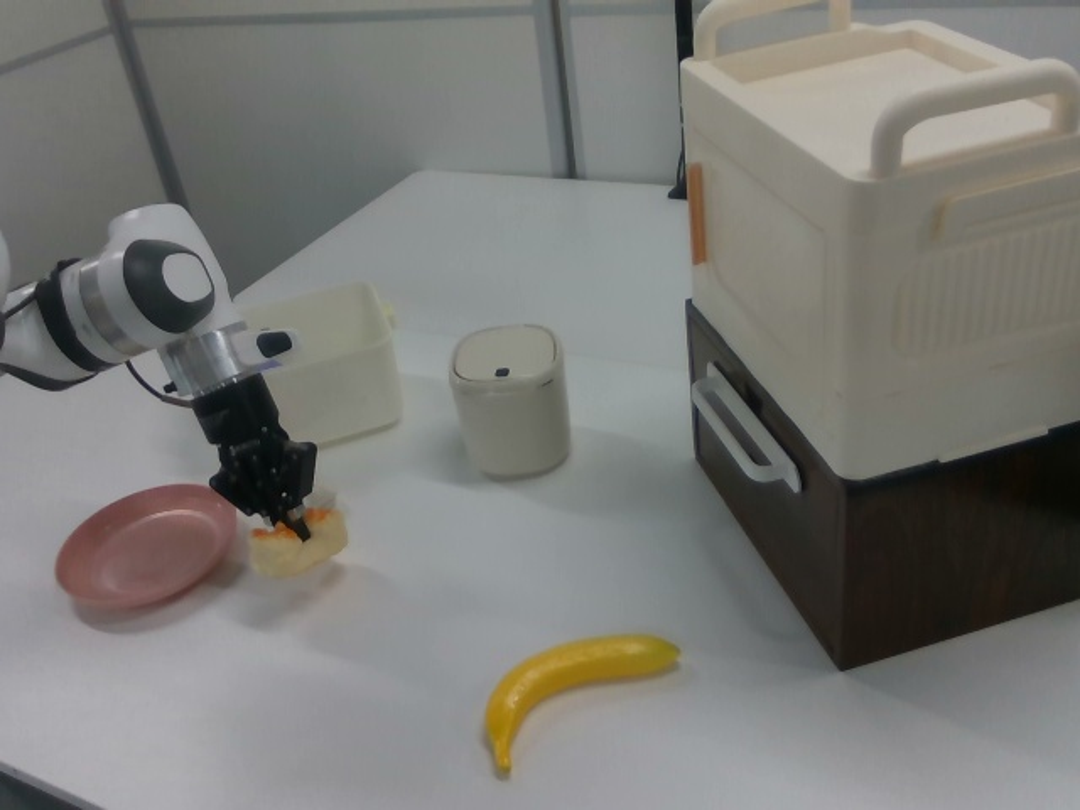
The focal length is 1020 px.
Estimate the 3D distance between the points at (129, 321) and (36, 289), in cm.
9.8
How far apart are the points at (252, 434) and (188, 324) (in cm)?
14.1
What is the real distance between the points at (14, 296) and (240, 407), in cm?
22.0
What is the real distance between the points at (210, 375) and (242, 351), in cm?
3.8
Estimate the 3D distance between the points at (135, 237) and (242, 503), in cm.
29.2
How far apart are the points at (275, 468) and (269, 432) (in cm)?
3.8
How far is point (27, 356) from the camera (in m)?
0.894
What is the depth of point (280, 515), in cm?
105.8
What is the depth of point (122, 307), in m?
0.880
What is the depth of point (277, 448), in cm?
101.7
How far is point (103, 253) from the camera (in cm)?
90.1
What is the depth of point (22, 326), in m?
0.891
